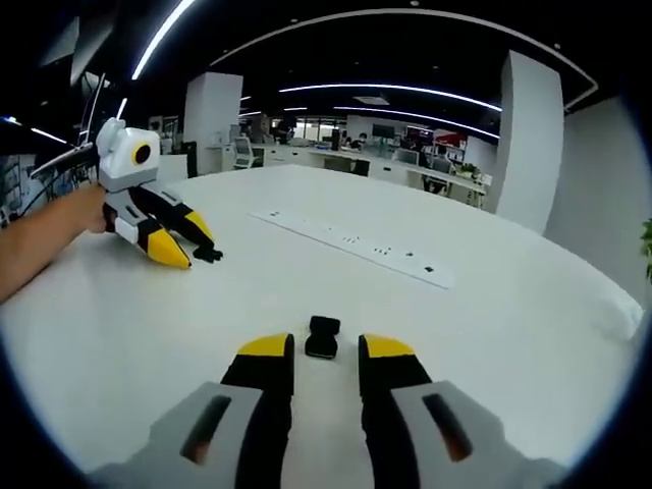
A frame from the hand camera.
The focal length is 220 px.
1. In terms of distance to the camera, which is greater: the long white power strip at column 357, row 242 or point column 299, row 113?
point column 299, row 113
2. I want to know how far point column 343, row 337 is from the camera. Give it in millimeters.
around 135 millimeters
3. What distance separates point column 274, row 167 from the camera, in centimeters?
around 82.7 centimeters
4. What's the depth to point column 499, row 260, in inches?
around 10.2 inches
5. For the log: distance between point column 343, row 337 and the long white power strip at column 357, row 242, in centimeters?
around 14.7 centimeters
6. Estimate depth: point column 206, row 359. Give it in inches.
around 4.1 inches
